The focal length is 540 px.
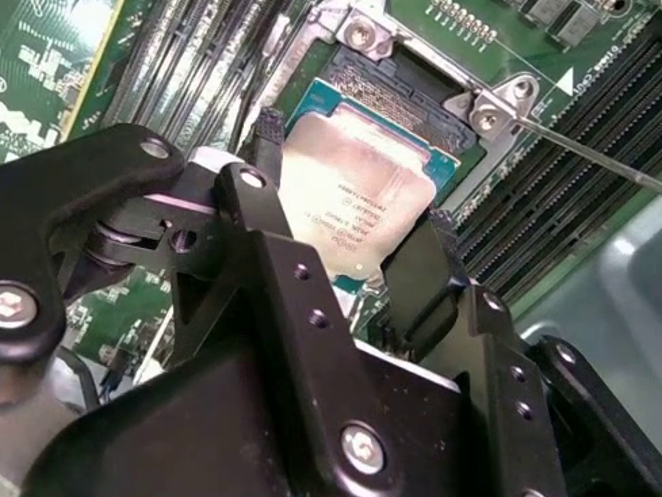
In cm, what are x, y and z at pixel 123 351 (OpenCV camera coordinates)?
(-8.9, 4.4, 22.8)

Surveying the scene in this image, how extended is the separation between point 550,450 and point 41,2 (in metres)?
0.169

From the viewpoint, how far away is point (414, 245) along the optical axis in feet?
0.486

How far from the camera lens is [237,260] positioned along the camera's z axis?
0.298 ft

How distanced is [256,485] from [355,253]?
9.9 cm

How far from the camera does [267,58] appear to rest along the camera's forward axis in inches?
6.17

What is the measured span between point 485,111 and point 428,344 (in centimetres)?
7.6

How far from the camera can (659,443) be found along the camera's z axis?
14.7 centimetres

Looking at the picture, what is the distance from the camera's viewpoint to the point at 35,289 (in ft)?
0.207

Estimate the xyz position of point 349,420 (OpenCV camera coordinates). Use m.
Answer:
(0.002, 0.021, 0.066)

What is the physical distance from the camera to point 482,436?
3.17 inches

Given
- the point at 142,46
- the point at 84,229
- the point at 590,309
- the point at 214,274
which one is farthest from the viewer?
the point at 590,309

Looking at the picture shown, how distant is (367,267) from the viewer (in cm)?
15.8

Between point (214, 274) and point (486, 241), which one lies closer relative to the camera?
point (214, 274)

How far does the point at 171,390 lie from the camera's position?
0.064m

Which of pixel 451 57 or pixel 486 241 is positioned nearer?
pixel 451 57

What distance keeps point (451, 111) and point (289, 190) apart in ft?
0.198

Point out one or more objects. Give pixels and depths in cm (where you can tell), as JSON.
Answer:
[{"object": "thin retention lever", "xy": [616, 167]}, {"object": "open processor socket", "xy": [410, 75], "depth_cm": 16.0}, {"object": "cpu", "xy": [348, 178], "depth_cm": 14.1}]
